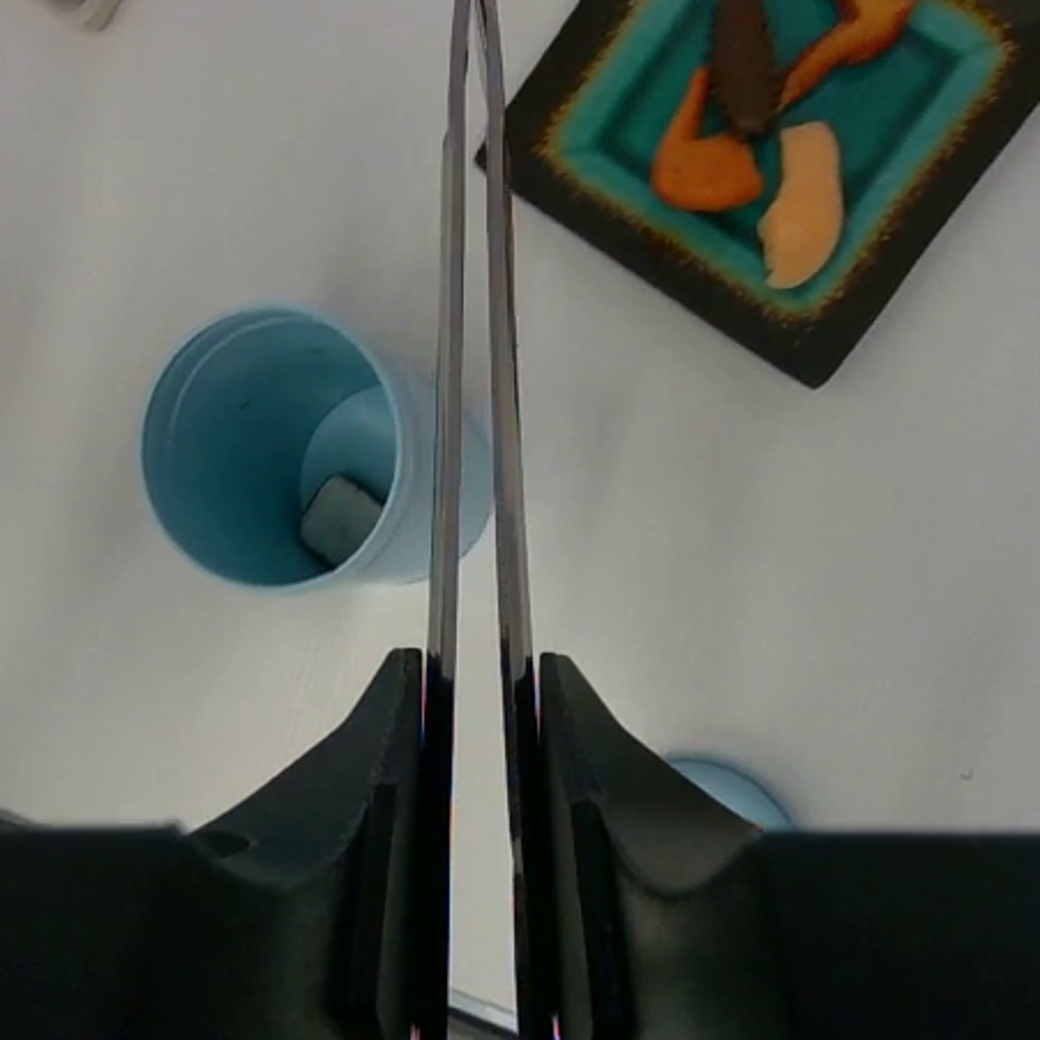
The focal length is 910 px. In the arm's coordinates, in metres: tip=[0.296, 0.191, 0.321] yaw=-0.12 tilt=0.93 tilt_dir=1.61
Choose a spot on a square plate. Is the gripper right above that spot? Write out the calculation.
Square plate: at (918, 118)
Going straight down, the gripper lands at: (625, 622)
Offset right in the picture ~ 0.140 m
Offset up in the picture ~ 0.233 m
Picture right, in the arm's axes = (cos(yaw), sin(yaw)) = (cos(-0.12), sin(-0.12)) = (0.993, -0.120)
Picture up, in the arm's axes = (-sin(yaw), cos(yaw)) = (0.120, 0.993)
Move = offset right * picture right + offset up * picture up = 0.140 * (0.993, -0.120) + 0.233 * (0.120, 0.993) = (0.167, 0.215) m
Goal = tip + move = (0.296, 0.191) + (0.167, 0.215) = (0.463, 0.406) m
Distance to move = sqrt(0.167**2 + 0.215**2) = 0.272 m
Lined up (within 0.02 m)? 0.272 >= 0.02, so no
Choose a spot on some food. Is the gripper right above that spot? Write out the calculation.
Food: at (801, 224)
Going straight down, the gripper lands at: (625, 622)
Offset right in the picture ~ 0.086 m
Offset up in the picture ~ 0.184 m
Picture right, in the arm's axes = (cos(yaw), sin(yaw)) = (cos(-0.12), sin(-0.12)) = (0.993, -0.120)
Picture up, in the arm's axes = (-sin(yaw), cos(yaw)) = (0.120, 0.993)
Move = offset right * picture right + offset up * picture up = 0.086 * (0.993, -0.120) + 0.184 * (0.120, 0.993) = (0.107, 0.172) m
Goal = tip + move = (0.296, 0.191) + (0.107, 0.172) = (0.403, 0.363) m
Distance to move = sqrt(0.107**2 + 0.172**2) = 0.203 m
Lined up (within 0.02 m)? 0.203 >= 0.02, so no
